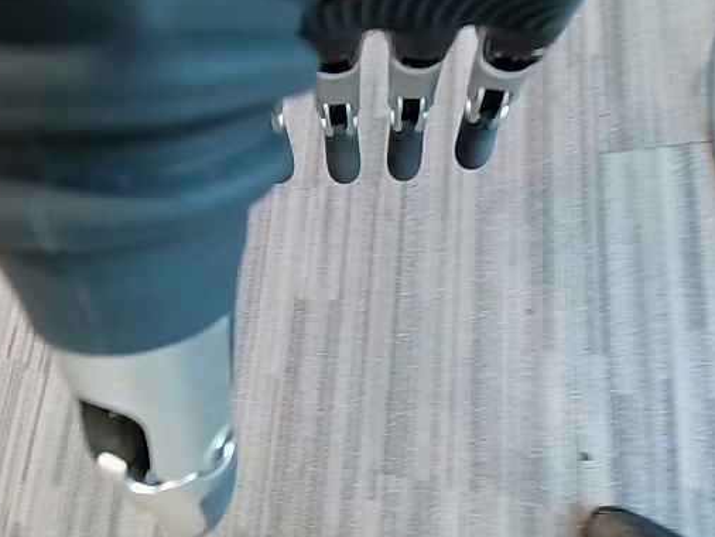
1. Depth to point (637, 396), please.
approximately 543 mm
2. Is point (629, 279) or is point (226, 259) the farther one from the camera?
point (629, 279)
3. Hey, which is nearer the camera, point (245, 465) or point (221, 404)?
point (221, 404)
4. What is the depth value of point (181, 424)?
approximately 68 mm
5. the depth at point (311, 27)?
approximately 65 mm
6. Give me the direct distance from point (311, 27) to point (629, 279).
approximately 596 mm
